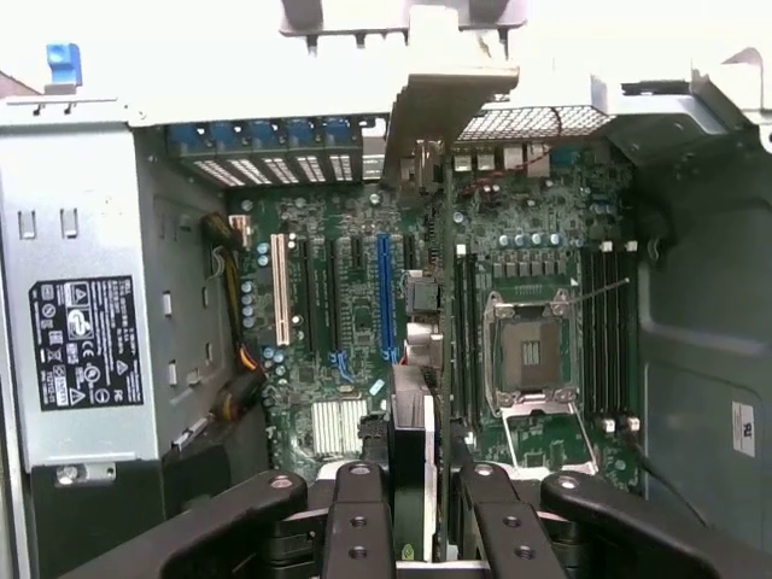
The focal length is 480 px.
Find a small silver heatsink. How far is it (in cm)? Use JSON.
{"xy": [335, 425], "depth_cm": 37.9}
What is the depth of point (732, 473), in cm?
29.6
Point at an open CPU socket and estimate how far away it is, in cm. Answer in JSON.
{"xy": [531, 355], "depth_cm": 38.5}
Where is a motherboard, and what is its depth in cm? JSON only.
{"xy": [351, 350], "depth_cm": 38.0}
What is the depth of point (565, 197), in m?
0.381
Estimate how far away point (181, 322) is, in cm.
27.8
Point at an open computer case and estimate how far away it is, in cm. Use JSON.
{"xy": [72, 241], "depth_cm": 22.8}
